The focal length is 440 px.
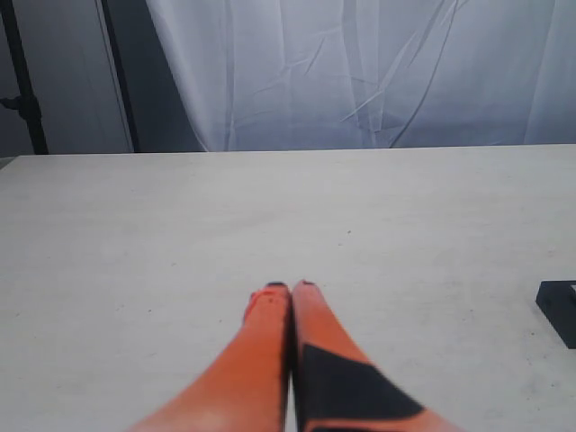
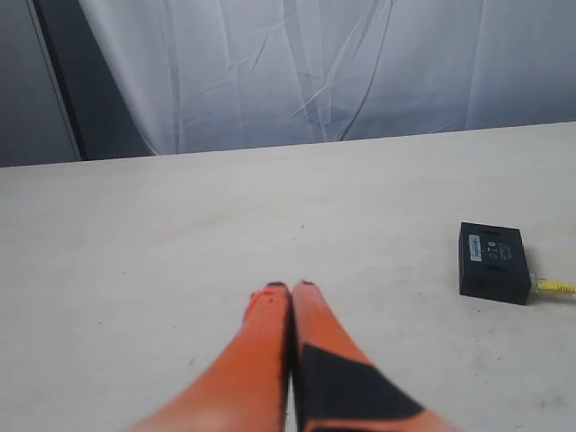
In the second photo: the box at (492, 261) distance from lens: 39.7cm
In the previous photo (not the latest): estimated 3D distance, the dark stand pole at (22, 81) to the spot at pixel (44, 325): 60.5cm
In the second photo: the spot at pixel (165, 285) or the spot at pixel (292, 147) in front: The spot at pixel (165, 285)
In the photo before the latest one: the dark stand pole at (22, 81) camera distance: 82.2cm
